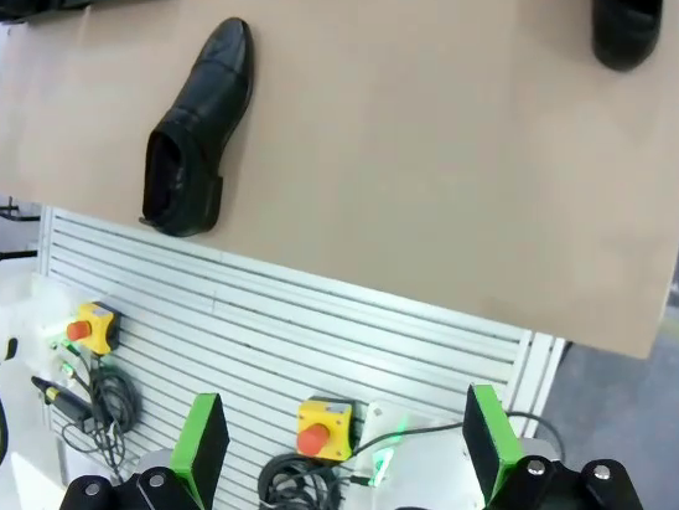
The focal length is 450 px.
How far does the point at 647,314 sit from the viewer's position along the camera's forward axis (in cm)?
39.2

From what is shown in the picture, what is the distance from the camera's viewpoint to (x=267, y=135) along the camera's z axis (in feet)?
1.701

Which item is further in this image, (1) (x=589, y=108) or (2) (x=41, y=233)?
(2) (x=41, y=233)

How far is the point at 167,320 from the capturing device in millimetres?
762

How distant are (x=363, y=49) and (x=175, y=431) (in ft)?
2.406

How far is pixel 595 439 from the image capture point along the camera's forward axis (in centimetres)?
118.8

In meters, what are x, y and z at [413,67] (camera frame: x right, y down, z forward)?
(0.079, -0.202, 0.455)

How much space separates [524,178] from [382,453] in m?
0.427

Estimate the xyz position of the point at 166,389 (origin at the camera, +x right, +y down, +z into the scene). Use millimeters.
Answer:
(-325, 249, 779)

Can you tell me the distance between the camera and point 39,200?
0.681 metres

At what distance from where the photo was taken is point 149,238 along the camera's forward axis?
0.763 m

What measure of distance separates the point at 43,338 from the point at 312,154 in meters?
0.673

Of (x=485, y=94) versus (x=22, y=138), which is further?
(x=22, y=138)

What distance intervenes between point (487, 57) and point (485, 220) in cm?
17.4

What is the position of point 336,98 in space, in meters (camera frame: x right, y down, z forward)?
(-0.003, -0.176, 0.487)

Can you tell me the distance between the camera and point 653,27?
0.290 metres

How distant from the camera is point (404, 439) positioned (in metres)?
0.595

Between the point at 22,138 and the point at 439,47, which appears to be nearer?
the point at 439,47

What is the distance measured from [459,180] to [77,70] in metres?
0.639

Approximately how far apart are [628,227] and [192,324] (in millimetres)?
667

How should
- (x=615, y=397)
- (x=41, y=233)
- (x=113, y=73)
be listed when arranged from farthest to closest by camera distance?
(x=615, y=397) → (x=41, y=233) → (x=113, y=73)

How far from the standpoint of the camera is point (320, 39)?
0.487 m

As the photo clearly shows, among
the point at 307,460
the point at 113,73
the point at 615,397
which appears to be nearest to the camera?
the point at 113,73
